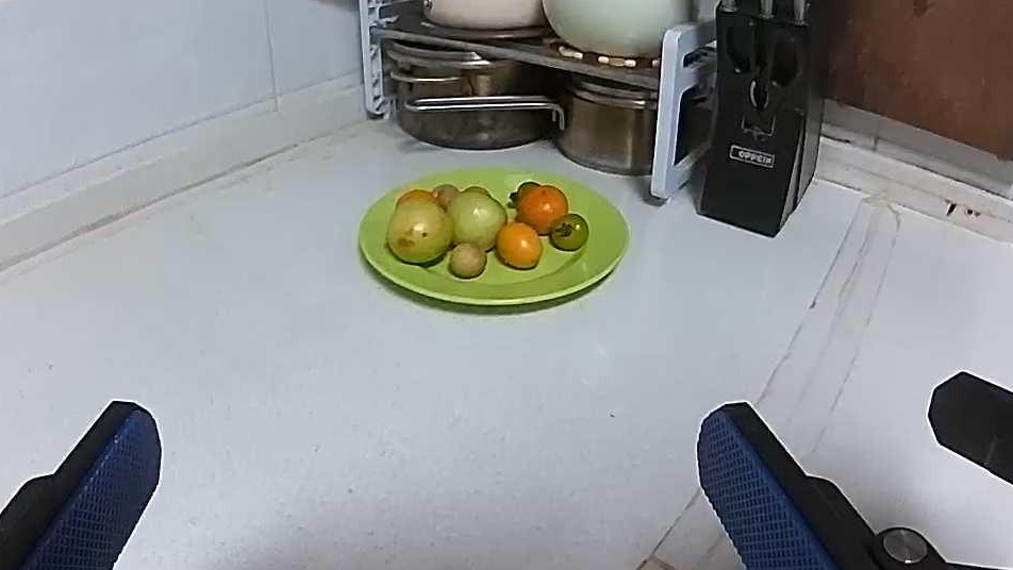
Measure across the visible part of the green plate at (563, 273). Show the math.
Real span ≈ 21.9 cm
Edges: (361, 226), (626, 248)
Apparent span = sqrt((626 - 361)^2 + (248 - 226)^2) = 266 px
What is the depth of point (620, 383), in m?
0.393
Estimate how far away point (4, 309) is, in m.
0.481
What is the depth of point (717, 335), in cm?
42.7
